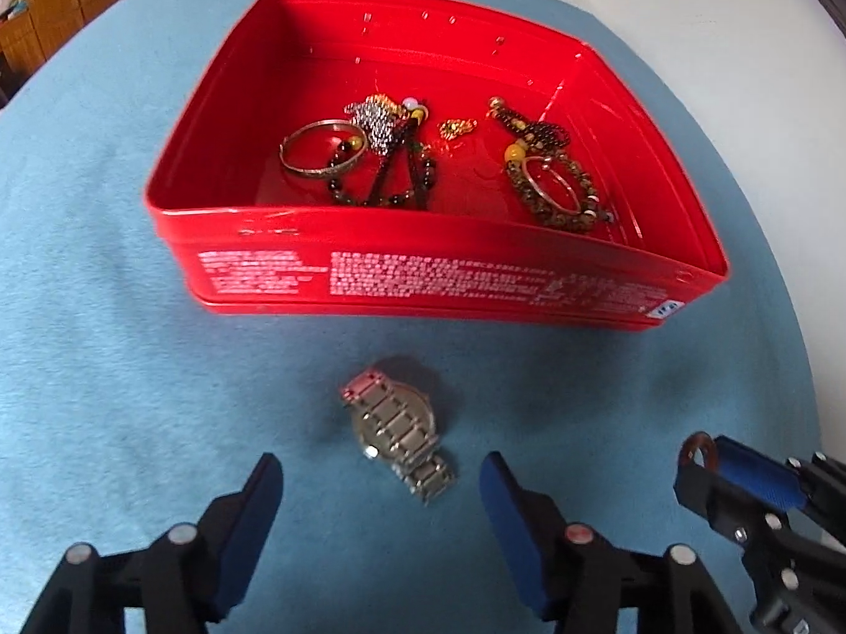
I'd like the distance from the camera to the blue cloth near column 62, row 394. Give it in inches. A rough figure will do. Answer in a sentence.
The camera sees the blue cloth near column 62, row 394 at a depth of 5 in.
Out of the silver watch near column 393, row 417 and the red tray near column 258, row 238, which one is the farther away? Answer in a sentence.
Between the silver watch near column 393, row 417 and the red tray near column 258, row 238, the object deeper in the scene is the silver watch.
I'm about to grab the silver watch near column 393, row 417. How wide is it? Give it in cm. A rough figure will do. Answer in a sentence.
A grasp on the silver watch near column 393, row 417 requires a jaw opening of about 3 cm.
